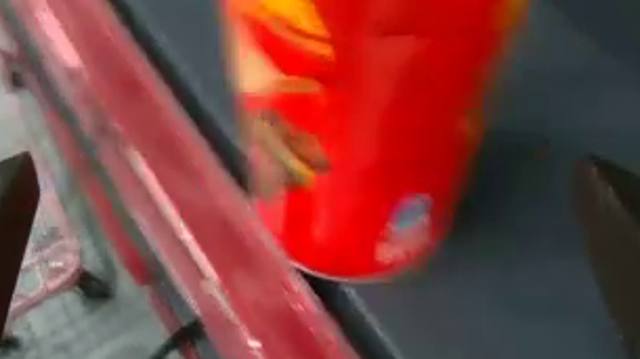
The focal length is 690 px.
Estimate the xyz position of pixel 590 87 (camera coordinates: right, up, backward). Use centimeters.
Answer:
(9.7, 3.3, -26.6)

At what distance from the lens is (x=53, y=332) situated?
3.742ft

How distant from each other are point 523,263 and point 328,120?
100mm

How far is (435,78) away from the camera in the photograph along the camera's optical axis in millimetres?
151

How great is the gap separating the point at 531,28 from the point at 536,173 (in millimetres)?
69

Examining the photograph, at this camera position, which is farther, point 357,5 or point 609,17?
point 609,17

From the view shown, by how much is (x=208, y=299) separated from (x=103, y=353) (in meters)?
0.961

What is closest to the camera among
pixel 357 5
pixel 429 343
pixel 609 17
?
pixel 357 5

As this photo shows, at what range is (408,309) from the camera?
8.56 inches

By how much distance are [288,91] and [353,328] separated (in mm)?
93

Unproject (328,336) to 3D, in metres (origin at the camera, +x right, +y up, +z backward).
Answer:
(0.002, -0.050, -0.218)

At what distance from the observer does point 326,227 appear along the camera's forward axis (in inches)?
7.78

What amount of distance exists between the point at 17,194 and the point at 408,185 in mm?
101

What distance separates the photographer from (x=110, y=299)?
45.76 inches

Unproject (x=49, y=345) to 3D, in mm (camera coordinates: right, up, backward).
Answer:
(-463, -284, -1131)

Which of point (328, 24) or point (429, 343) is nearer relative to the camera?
point (328, 24)

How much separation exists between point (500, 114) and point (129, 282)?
102.5cm

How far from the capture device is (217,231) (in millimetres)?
246

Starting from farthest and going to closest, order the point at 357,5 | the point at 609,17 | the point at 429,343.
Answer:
the point at 609,17, the point at 429,343, the point at 357,5

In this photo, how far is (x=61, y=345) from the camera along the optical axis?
1.130 meters

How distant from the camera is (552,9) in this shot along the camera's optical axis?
0.947 ft

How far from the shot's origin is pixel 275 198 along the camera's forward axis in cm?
20.3

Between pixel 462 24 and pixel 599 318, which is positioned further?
pixel 599 318
